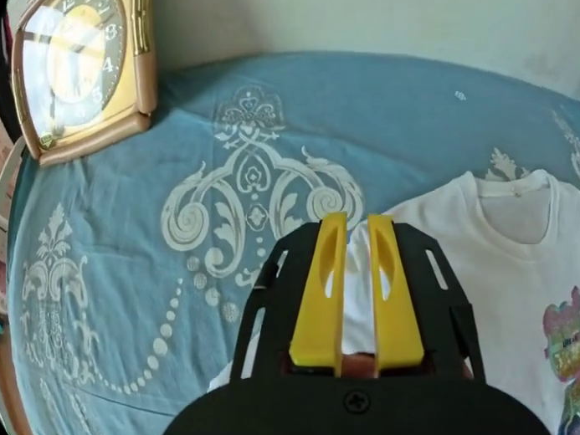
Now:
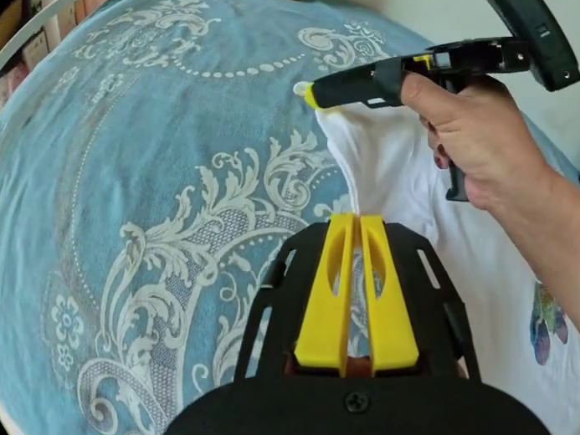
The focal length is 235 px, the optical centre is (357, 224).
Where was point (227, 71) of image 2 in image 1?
[136, 373]
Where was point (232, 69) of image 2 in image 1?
[136, 367]
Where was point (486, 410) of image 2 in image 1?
on the gripper
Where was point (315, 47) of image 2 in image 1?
[188, 244]
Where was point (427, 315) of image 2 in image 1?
on the gripper
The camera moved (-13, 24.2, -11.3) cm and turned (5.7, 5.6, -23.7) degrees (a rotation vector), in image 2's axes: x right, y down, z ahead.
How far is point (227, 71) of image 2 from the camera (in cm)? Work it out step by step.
Same point in image 1: (136, 373)
Lens distortion: too large to triangulate
Depth: about 22.0 cm
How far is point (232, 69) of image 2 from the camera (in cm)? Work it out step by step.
Same point in image 1: (136, 367)
Lens distortion: too large to triangulate
Depth: about 22.5 cm
